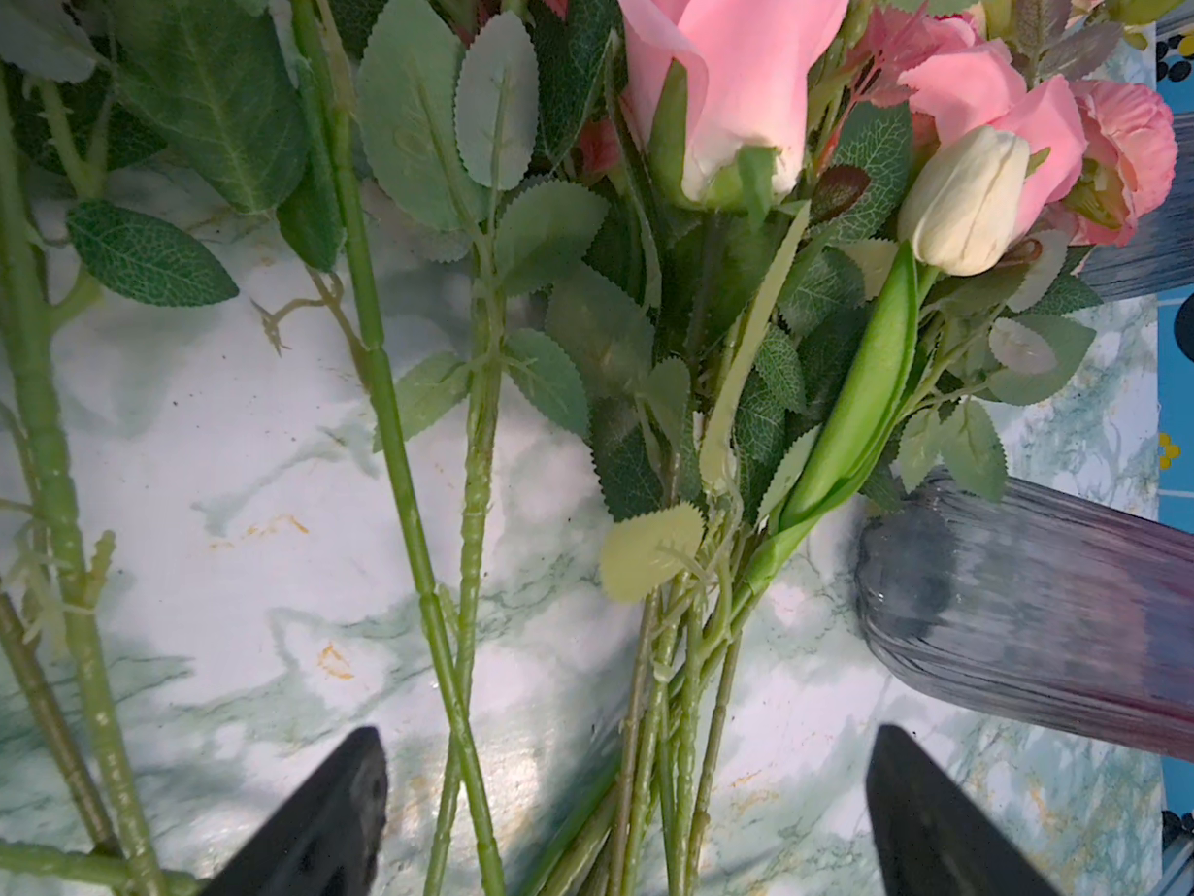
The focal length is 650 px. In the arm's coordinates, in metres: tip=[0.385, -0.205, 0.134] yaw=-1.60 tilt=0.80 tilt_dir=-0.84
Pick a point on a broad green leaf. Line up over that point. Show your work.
Broad green leaf: pixel (140, 254)
Going straight down, the gripper lands at: (373, 592)
Error right in the image ≈ -0.058 m
Error up in the image ≈ 0.081 m
Image right, in the arm's axes = (cos(yaw), sin(yaw)) = (cos(-1.60), sin(-1.60)) = (-0.029, -1.000)
Image up, in the arm's axes = (-sin(yaw), cos(yaw)) = (1.000, -0.029)
Move = error right × image right + error up × image up = -0.058 × (-0.029, -1.000) + 0.081 × (1.000, -0.029) = (0.083, 0.056) m
New position = tip + move = (0.385, -0.205) + (0.083, 0.056) = (0.468, -0.149) m
Length of the move = √(0.083² + 0.056²) = 0.100 m
Lined up before moving (within 0.02 m)? 0.100 ≥ 0.02, so no
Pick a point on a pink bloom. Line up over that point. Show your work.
Pink bloom: pixel (735, 8)
Going straight down, the gripper lands at: (373, 592)
Error right in the image ≈ 0.051 m
Error up in the image ≈ 0.136 m
Image right, in the arm's axes = (cos(yaw), sin(yaw)) = (cos(-1.60), sin(-1.60)) = (-0.029, -1.000)
Image up, in the arm's axes = (-sin(yaw), cos(yaw)) = (1.000, -0.029)
Move = error right × image right + error up × image up = 0.051 × (-0.029, -1.000) + 0.136 × (1.000, -0.029) = (0.135, -0.055) m
New position = tip + move = (0.385, -0.205) + (0.135, -0.055) = (0.520, -0.260) m
Length of the move = √(0.135² + (-0.055)²) = 0.146 m
Lined up before moving (within 0.02 m)? 0.146 ≥ 0.02, so no
